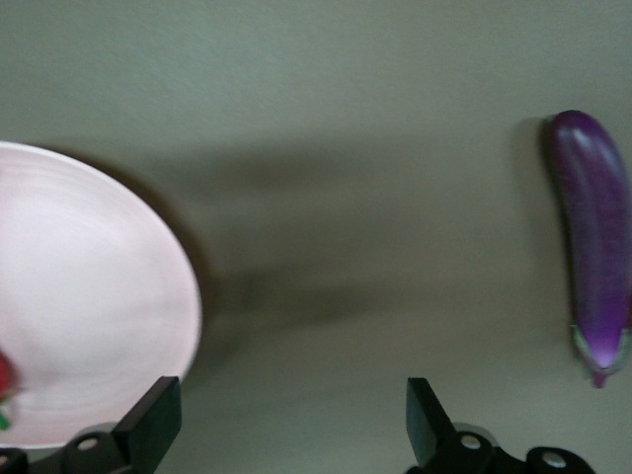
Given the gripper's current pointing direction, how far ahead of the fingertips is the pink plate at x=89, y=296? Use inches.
3.4 in
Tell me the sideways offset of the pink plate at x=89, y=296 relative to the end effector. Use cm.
left: 14.0 cm
